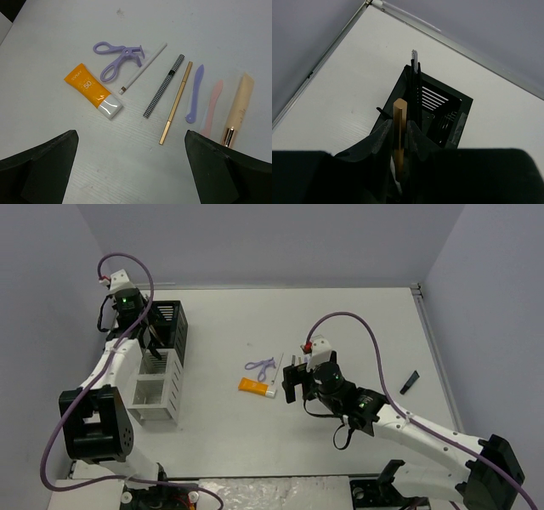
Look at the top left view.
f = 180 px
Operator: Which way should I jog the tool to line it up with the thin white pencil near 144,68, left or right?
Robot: right
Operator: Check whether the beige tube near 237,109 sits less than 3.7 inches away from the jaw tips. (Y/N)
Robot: N
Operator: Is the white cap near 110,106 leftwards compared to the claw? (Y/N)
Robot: Y
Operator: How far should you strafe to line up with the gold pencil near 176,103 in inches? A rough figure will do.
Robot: right by 3
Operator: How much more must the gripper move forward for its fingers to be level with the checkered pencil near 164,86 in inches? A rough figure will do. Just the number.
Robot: 6
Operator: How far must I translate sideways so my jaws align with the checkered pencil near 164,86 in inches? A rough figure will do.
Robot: right by 2
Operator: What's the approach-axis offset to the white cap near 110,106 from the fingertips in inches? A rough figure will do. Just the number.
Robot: 5
